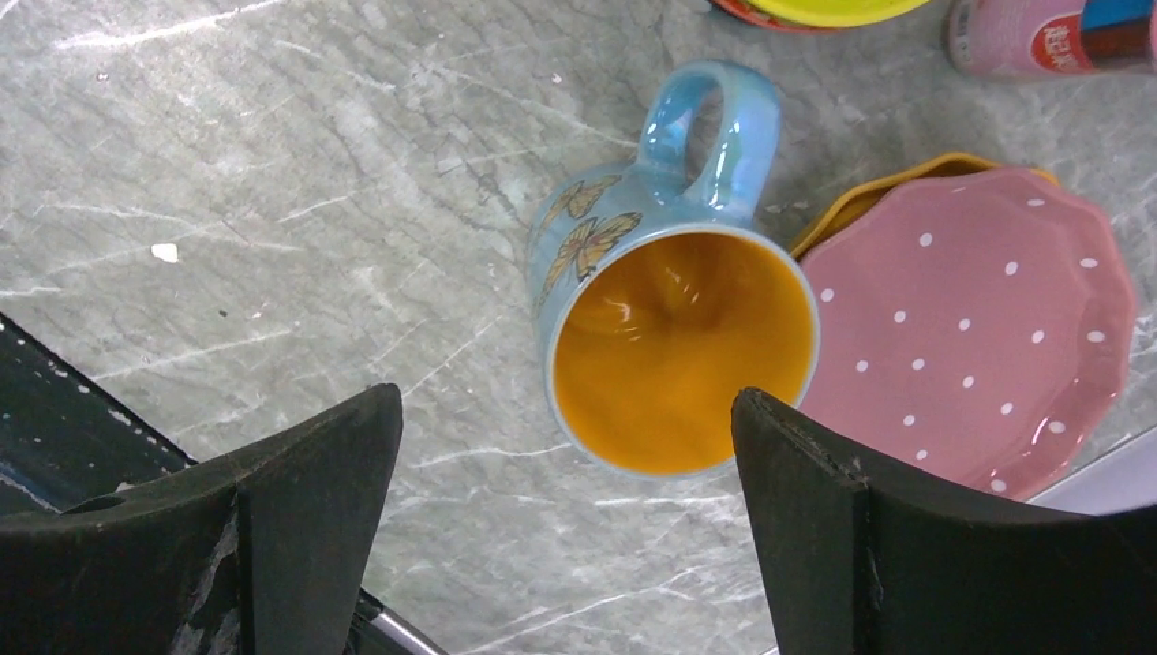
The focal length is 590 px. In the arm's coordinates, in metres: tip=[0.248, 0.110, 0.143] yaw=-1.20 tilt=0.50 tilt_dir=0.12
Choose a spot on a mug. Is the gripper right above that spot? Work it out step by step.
Mug: pixel (677, 317)
Going straight down, the gripper lands at: (559, 361)
Offset right in the image ~ 0.062 m
Offset up in the image ~ -0.027 m, after correcting for the viewing angle (in raw pixels, the point is above the landing spot)
Image right, in the arm's axes = (cos(yaw), sin(yaw)) = (cos(-1.20), sin(-1.20)) = (0.362, -0.932)
Image up, in the arm's axes = (-sin(yaw), cos(yaw)) = (0.932, 0.362)
Move = offset right * image right + offset up * image up = 0.062 * (0.362, -0.932) + (-0.027) * (0.932, 0.362) = (-0.003, -0.068) m
New position = tip + move = (0.248, 0.110) + (-0.003, -0.068) = (0.245, 0.042) m
Length of the move = sqrt((-0.003)**2 + (-0.068)**2) = 0.068 m
Lined up (within 0.02 m)? 0.068 >= 0.02, so no
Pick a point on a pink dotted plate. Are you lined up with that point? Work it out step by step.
Pink dotted plate: pixel (974, 287)
Going straight down, the gripper lands at: (559, 361)
Offset right in the image ~ 0.210 m
Offset up in the image ~ -0.020 m, after correcting for the viewing angle (in raw pixels, the point is above the landing spot)
Image right, in the arm's axes = (cos(yaw), sin(yaw)) = (cos(-1.20), sin(-1.20)) = (0.362, -0.932)
Image up, in the arm's axes = (-sin(yaw), cos(yaw)) = (0.932, 0.362)
Move = offset right * image right + offset up * image up = 0.210 * (0.362, -0.932) + (-0.020) * (0.932, 0.362) = (0.057, -0.203) m
New position = tip + move = (0.248, 0.110) + (0.057, -0.203) = (0.305, -0.093) m
Length of the move = sqrt(0.057**2 + (-0.203)**2) = 0.211 m
Lined up (within 0.02 m)? 0.211 >= 0.02, so no
